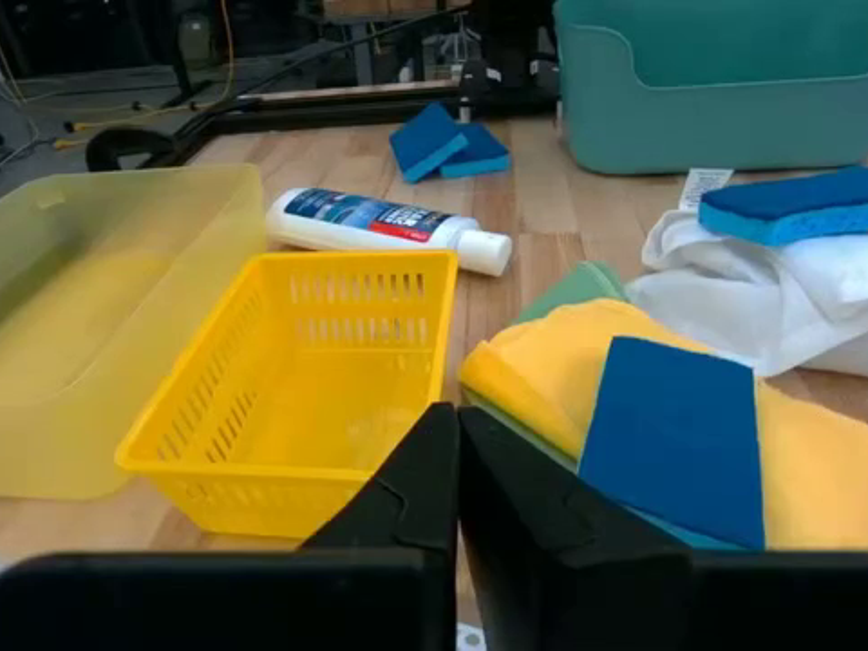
In this picture, the white cloth @ (856, 304) is positioned, with respect to the white bottle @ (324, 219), to the right.
the white cloth @ (856, 304) is the destination; in depth from the camera, the white bottle goes closer
